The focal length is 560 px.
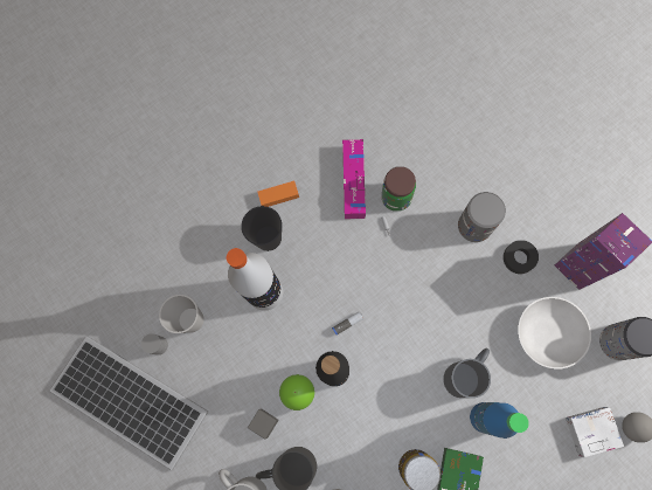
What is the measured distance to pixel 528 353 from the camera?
1.069m

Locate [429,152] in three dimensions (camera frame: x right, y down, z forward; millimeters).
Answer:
(228, -203, 1233)

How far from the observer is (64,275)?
119.6 centimetres

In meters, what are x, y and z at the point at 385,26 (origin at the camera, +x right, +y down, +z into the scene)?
(0.138, -0.508, 1.322)

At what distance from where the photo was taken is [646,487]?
1028 millimetres

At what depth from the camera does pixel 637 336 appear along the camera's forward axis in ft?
3.275

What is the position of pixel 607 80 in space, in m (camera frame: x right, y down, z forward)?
(0.633, -0.370, 1.259)

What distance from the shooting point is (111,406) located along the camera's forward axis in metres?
1.100

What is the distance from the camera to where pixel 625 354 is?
1027mm

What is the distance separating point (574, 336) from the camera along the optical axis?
1.099 m

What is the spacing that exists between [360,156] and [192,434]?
2.187 ft

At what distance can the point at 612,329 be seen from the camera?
1058mm

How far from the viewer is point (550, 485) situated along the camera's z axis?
103.7cm
